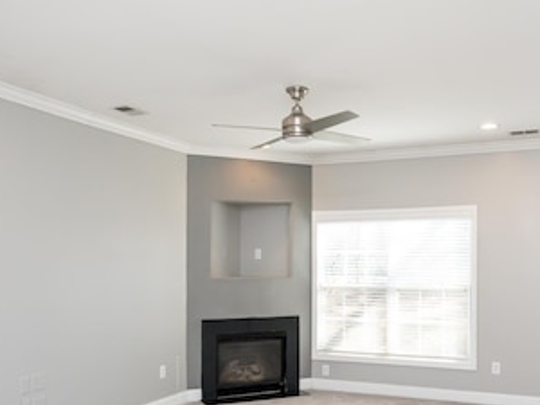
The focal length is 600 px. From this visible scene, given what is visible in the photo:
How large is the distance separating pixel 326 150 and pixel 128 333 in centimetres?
271

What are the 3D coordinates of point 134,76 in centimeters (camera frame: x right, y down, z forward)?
(-87, -80, 412)

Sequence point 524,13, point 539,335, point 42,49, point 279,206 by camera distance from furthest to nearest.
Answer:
point 279,206, point 539,335, point 42,49, point 524,13

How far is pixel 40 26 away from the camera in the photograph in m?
3.33

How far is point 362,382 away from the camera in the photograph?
6341 millimetres

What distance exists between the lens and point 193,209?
6.30 m

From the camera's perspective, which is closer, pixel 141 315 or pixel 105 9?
pixel 105 9

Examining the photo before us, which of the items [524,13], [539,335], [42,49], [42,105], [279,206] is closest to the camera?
[524,13]

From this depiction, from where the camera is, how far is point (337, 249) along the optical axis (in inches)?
262

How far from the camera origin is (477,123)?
201 inches

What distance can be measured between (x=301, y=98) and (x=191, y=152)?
2307 millimetres

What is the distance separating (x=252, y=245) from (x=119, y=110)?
253cm

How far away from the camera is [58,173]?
4815 millimetres

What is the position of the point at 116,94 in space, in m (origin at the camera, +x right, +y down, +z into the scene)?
(-1.09, -0.76, 4.55)

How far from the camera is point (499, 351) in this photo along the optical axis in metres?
5.71

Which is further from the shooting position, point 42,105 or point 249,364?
point 249,364

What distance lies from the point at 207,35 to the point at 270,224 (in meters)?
3.76

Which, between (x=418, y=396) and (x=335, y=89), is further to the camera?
(x=418, y=396)

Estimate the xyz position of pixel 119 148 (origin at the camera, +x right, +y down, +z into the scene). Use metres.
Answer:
(-1.29, -0.45, 5.46)

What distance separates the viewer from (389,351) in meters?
6.29

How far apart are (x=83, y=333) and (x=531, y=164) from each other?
439cm

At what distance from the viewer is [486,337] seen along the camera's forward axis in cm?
578

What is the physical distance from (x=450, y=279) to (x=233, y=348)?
2.39m
